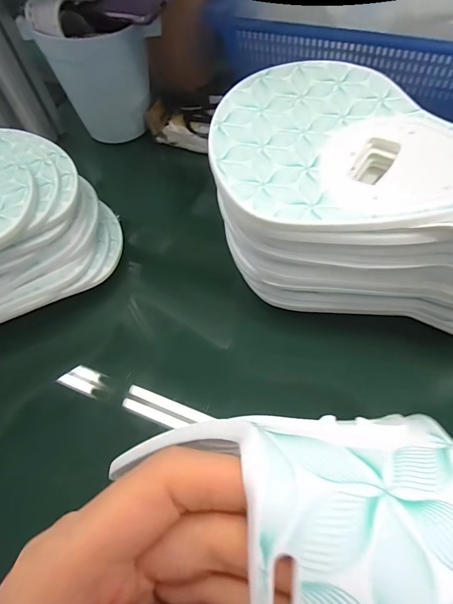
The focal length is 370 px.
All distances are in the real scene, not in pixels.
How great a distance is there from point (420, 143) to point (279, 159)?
4.04 inches

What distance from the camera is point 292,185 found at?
10.14 inches

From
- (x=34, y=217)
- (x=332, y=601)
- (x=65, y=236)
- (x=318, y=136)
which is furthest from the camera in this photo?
(x=65, y=236)

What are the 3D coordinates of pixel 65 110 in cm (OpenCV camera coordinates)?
(-24.0, -28.6, 55.0)

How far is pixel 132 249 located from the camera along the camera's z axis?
0.816m

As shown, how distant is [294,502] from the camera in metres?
0.090

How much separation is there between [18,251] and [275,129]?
0.245 m

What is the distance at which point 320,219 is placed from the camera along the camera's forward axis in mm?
241

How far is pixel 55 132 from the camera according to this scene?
55.3 centimetres

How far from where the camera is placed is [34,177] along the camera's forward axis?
35.6 cm

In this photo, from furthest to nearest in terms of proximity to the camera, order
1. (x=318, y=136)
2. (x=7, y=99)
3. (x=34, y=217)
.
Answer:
(x=7, y=99) > (x=34, y=217) > (x=318, y=136)

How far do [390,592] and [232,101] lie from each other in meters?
0.301

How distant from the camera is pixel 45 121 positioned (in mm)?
534

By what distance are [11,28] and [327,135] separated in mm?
428

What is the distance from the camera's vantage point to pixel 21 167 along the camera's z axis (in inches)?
13.84

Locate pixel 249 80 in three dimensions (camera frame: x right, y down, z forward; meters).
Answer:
(0.018, -0.178, 0.297)

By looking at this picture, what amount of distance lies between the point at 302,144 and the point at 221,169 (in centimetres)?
6.7

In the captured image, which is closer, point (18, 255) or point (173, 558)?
point (173, 558)

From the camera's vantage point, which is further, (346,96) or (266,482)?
(346,96)

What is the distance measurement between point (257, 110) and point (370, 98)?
9.2 centimetres

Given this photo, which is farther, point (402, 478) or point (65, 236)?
point (65, 236)

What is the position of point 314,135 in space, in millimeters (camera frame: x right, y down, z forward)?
(67, -126, 280)

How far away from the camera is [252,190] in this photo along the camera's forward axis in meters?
0.252
